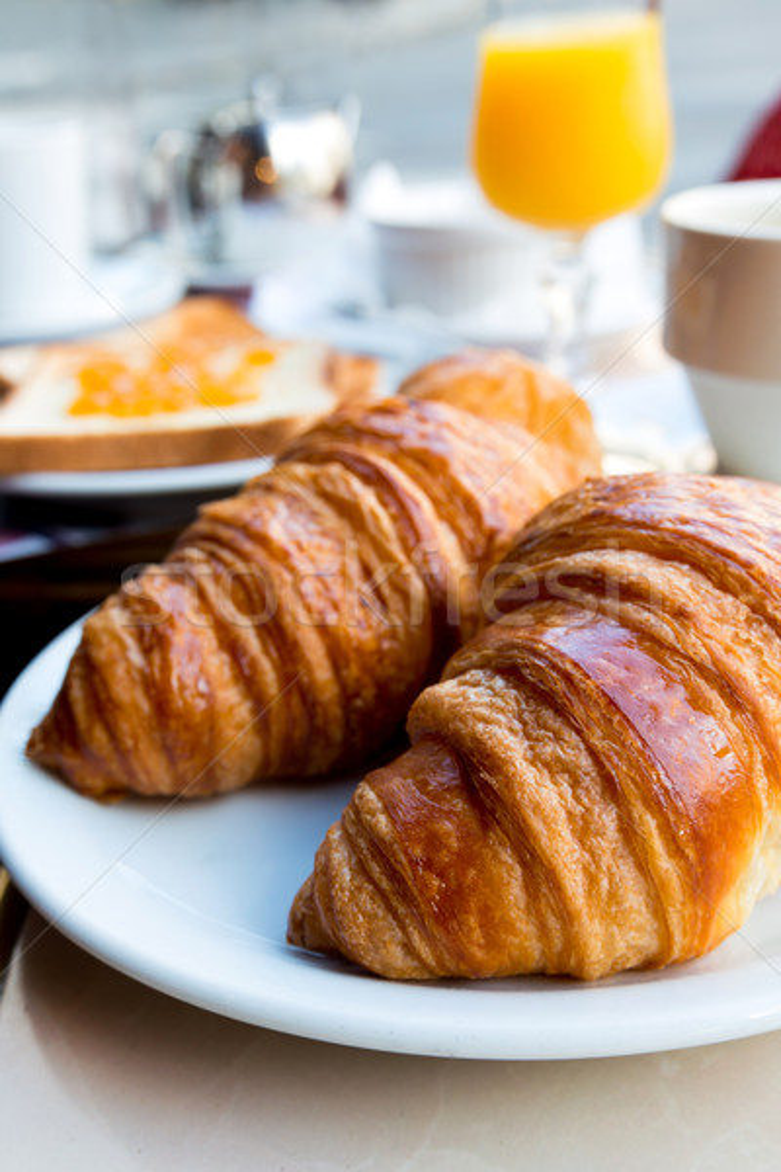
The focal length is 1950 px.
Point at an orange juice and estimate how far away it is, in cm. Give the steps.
Position in the image: (573, 116)
Edge pixels: (537, 225), (606, 10)
Apparent span = sqrt((606 - 537)^2 + (225 - 10)^2) = 226 px
True span ≈ 8.1 cm
Distance from the camera = focal length * true span / apparent span = 1950 * 8.1 / 226 = 69.9 cm
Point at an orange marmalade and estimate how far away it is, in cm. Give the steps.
Position in the image: (168, 379)
Edge pixels: (77, 391), (274, 360)
Apparent span = sqrt((274 - 77)^2 + (391 - 360)^2) = 199 px
True span ≈ 6.8 cm
Distance from the camera = focal length * true span / apparent span = 1950 * 6.8 / 199 = 66.6 cm
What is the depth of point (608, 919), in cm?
40.6
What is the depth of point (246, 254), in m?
0.821
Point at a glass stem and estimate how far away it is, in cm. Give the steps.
Position in the image: (565, 303)
Edge pixels: (565, 377), (567, 233)
Apparent span = sqrt((567 - 565)^2 + (377 - 233)^2) = 144 px
True span ≈ 4.9 cm
Distance from the camera = focal length * true span / apparent span = 1950 * 4.9 / 144 = 66.4 cm
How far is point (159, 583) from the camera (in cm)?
46.8
